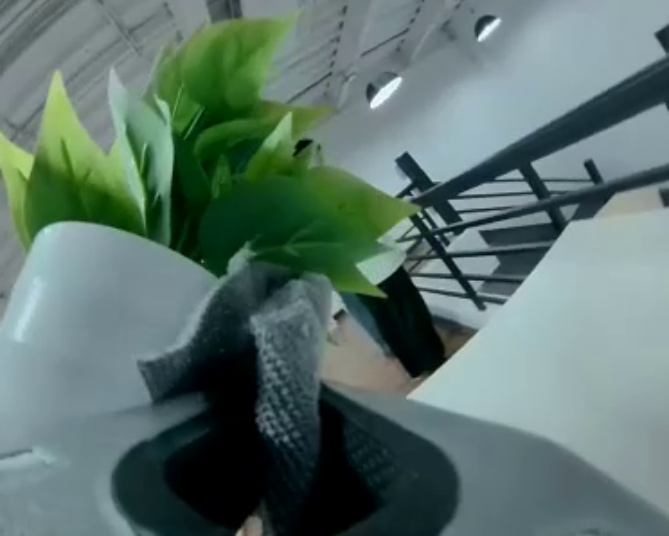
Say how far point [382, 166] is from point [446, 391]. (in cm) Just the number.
419.1
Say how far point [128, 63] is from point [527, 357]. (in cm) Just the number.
257.1
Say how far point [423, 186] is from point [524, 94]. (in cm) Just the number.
416.5
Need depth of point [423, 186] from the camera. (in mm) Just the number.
3086
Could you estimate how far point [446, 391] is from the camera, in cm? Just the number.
57.6
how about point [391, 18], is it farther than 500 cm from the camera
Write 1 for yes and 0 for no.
0
